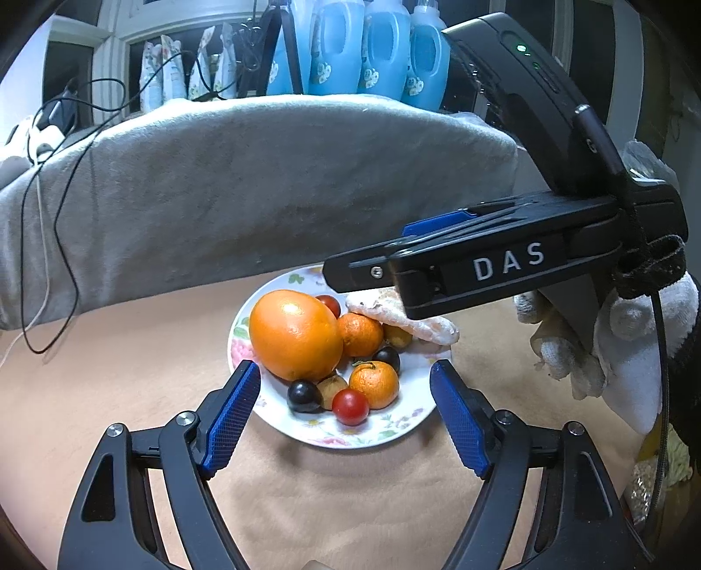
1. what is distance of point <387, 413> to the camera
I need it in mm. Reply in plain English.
The camera sees point <387, 413> at a depth of 174 millimetres.
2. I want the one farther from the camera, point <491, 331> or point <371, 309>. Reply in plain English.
Of the two, point <491, 331> and point <371, 309>, the farther is point <491, 331>.
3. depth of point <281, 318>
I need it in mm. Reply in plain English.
Point <281, 318> has a depth from the camera of 175 millimetres.
